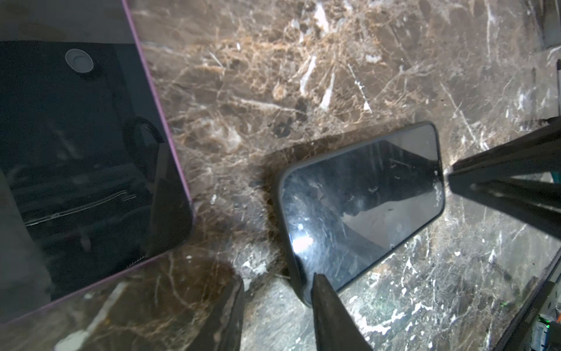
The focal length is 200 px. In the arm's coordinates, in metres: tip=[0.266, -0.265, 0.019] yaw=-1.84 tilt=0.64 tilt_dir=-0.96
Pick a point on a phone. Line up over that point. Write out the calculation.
Phone: at (357, 198)
Going straight down, the gripper lands at: (266, 278)
Offset right in the picture ≈ 0.053 m
Offset up in the picture ≈ 0.038 m
Picture right, in the arm's axes = (cos(yaw), sin(yaw)) = (cos(-1.84), sin(-1.84)) = (-0.266, -0.964)
Picture up, in the arm's axes = (-sin(yaw), cos(yaw)) = (0.964, -0.266)
Move = offset right * picture right + offset up * picture up = 0.053 * (-0.266, -0.964) + 0.038 * (0.964, -0.266) = (0.023, -0.061) m
New position = tip + move = (0.266, -0.265) + (0.023, -0.061) = (0.289, -0.326) m
Length of the move = sqrt(0.023^2 + (-0.061)^2) = 0.065 m
Lined up before the move (within 0.02 m)? 0.065 >= 0.02, so no
